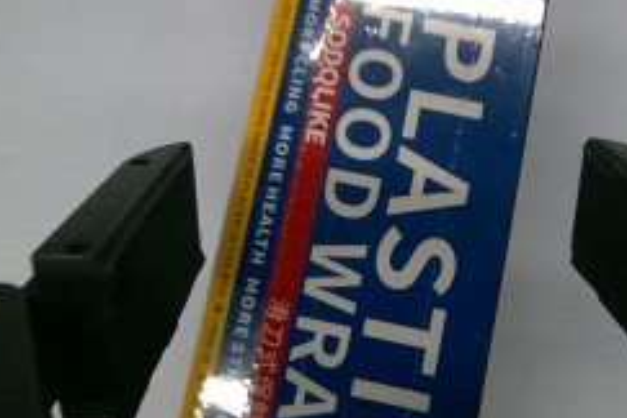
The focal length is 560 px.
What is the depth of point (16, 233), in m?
0.161
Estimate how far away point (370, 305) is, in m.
0.099
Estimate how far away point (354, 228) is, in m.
0.100
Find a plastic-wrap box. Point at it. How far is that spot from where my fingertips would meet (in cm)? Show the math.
Where the fingertips would meet: at (383, 179), depth ≈ 11.2 cm
Plastic-wrap box: at (347, 334), depth ≈ 9.8 cm
Ahead = object depth − fingertip depth = 9.8 − 11.2 = -1.4 cm
Right of the fingertips ≈ -0.7 cm
Down from the fingertips ≈ 2.6 cm
Straight-line distance = √(ahead² + right² + down²) = √((-1.4)² + (-0.7)² + 2.6²) = 3.0 cm
